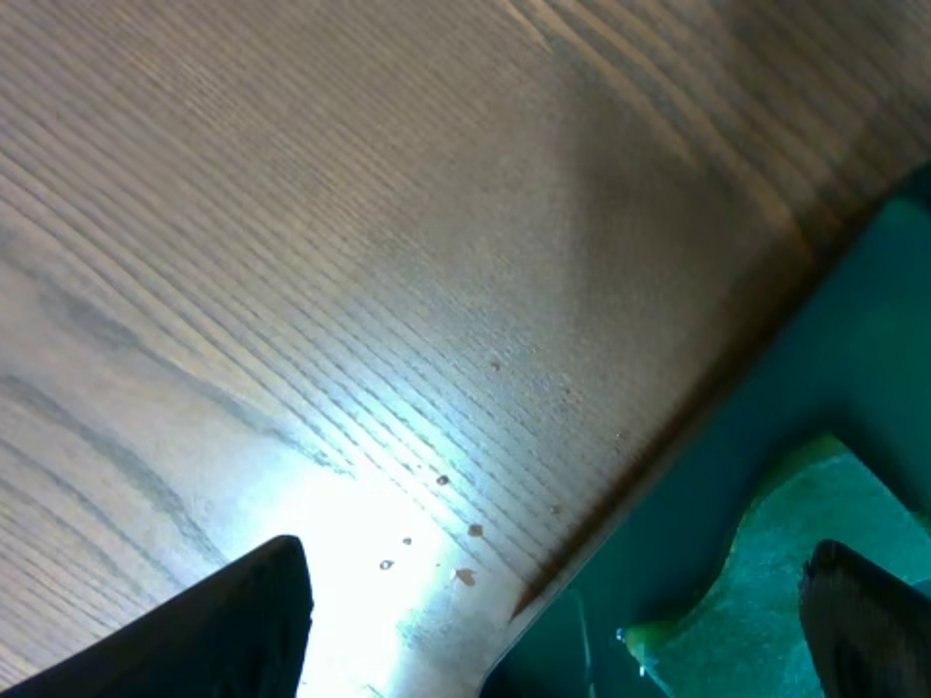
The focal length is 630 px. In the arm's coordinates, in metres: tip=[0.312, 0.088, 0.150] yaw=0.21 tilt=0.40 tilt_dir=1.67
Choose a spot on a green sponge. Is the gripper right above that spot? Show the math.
Green sponge: at (718, 652)
Spot straight below the gripper: (537, 409)
Offset right in the picture ≈ 0.069 m
Offset up in the picture ≈ -0.087 m
Picture right, in the arm's axes = (cos(yaw), sin(yaw)) = (cos(0.21), sin(0.21)) = (0.978, 0.208)
Picture up, in the arm's axes = (-sin(yaw), cos(yaw)) = (-0.208, 0.978)
Move = offset right * picture right + offset up * picture up = 0.069 * (0.978, 0.208) + (-0.087) * (-0.208, 0.978) = (0.086, -0.071) m
New position = tip + move = (0.312, 0.088) + (0.086, -0.071) = (0.398, 0.017) m
Distance to move = sqrt(0.086^2 + (-0.071)^2) = 0.112 m
Lined up (within 0.02 m)? 0.112 >= 0.02, so no
